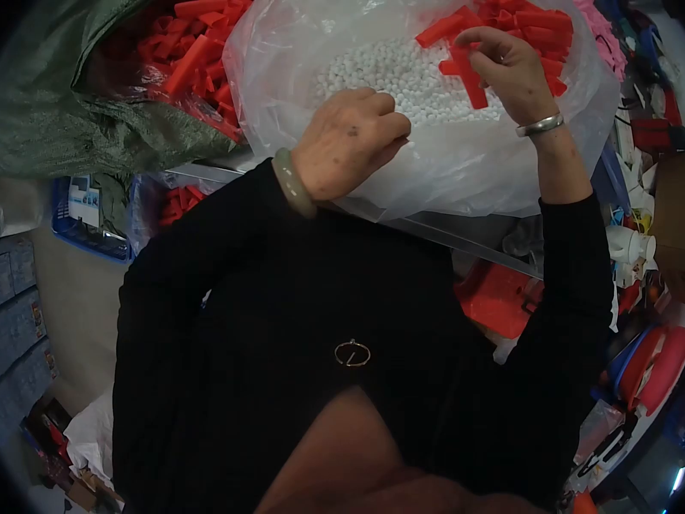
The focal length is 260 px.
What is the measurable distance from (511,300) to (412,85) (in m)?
0.630

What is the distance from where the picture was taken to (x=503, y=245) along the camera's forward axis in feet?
1.353

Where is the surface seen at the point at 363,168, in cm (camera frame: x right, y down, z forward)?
(1.7, -7.4, 21.1)

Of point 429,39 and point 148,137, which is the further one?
point 429,39

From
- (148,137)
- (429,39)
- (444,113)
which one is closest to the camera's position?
(148,137)

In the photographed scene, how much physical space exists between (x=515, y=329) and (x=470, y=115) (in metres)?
0.646

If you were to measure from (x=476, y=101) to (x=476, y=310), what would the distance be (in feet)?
1.866

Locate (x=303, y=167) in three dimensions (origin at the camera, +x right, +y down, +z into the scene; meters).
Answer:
(-0.032, -0.073, 0.205)

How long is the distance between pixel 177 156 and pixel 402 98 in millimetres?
319

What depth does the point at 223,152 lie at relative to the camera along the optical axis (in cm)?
30.3

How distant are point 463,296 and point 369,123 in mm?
594

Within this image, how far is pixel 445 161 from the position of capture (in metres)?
0.277

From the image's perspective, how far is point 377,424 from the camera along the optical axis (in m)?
0.157

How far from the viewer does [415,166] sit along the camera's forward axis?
0.949 feet

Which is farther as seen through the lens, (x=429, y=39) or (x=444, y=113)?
(x=444, y=113)

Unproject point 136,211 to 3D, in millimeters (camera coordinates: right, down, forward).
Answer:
(-659, -145, 642)

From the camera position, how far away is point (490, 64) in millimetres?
167

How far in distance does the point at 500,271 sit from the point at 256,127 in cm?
66.3

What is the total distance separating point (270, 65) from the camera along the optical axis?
0.200 meters

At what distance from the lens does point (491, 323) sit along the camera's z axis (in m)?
0.657

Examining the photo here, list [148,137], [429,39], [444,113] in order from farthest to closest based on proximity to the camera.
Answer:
1. [444,113]
2. [429,39]
3. [148,137]

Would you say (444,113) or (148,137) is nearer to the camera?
(148,137)

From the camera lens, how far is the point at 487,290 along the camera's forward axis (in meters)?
0.635
